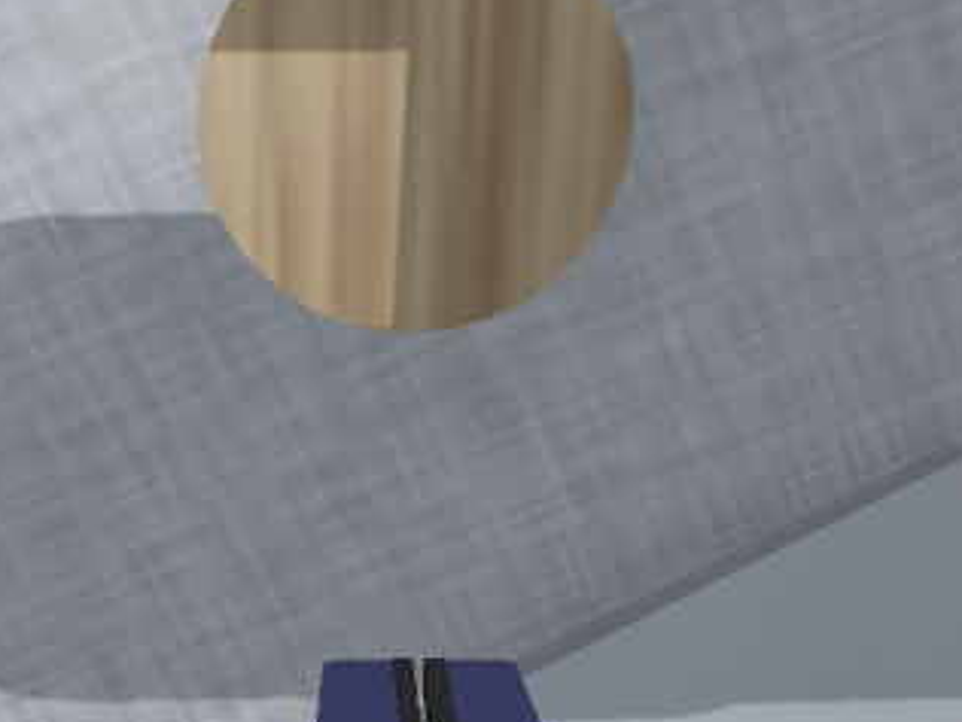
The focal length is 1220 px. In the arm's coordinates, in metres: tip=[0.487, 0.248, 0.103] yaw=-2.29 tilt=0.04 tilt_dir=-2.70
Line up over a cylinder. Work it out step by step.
Cylinder: pixel (415, 114)
Going straight down, the gripper lands at: (368, 432)
Offset right in the image ≈ 0.000 m
Offset up in the image ≈ 0.056 m
Image right, in the arm's axes = (cos(yaw), sin(yaw)) = (cos(-2.29), sin(-2.29)) = (-0.659, -0.752)
Image up, in the arm's axes = (-sin(yaw), cos(yaw)) = (0.752, -0.659)
Move = offset right × image right + offset up × image up = 0.000 × (-0.659, -0.752) + 0.056 × (0.752, -0.659) = (0.042, -0.037) m
Target = tip + move = (0.487, 0.248) + (0.042, -0.037) = (0.529, 0.211) m
Distance to move = √(0.042² + (-0.037)²) = 0.056 m
Lined up already (within 0.02 m)? 0.056 ≥ 0.02, so no
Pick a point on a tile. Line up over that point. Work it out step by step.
Tile: pixel (829, 686)
Going straight down, the gripper lands at: (368, 432)
Offset right in the image ≈ 0.074 m
Offset up in the image ≈ -0.044 m
Image right, in the arm's axes = (cos(yaw), sin(yaw)) = (cos(-2.29), sin(-2.29)) = (-0.659, -0.752)
Image up, in the arm's axes = (-sin(yaw), cos(yaw)) = (0.752, -0.659)
Move = offset right × image right + offset up × image up = 0.074 × (-0.659, -0.752) + (-0.044) × (0.752, -0.659) = (-0.082, -0.027) m
Target = tip + move = (0.487, 0.248) + (-0.082, -0.027) = (0.405, 0.221) m
Distance to move = √((-0.082)² + (-0.027)²) = 0.086 m
Lined up already (within 0.02 m)? 0.086 ≥ 0.02, so no
